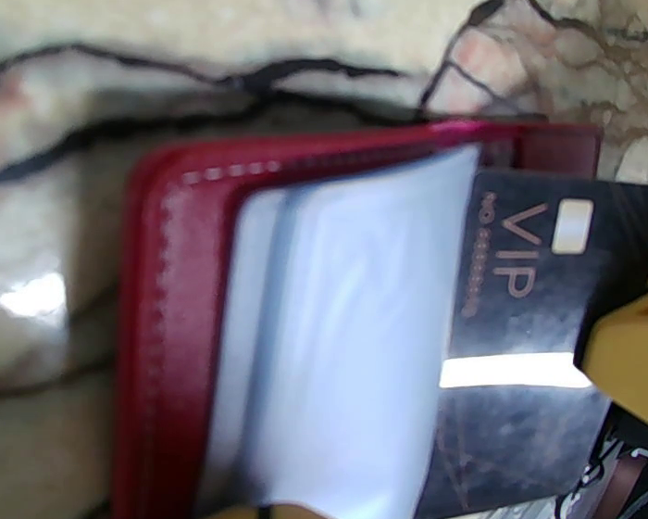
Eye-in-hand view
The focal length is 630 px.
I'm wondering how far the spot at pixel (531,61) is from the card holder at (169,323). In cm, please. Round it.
12 centimeters.
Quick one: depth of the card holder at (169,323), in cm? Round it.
7 centimeters.
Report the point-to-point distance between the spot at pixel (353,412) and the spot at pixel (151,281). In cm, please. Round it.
5 centimeters.
